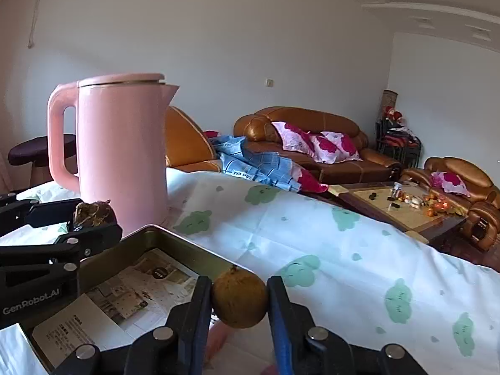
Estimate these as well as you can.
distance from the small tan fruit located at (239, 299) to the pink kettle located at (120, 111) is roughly 0.27 m
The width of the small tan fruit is 0.03 m.
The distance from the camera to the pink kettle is 0.27 m.
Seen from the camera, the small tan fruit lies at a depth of 0.11 m.
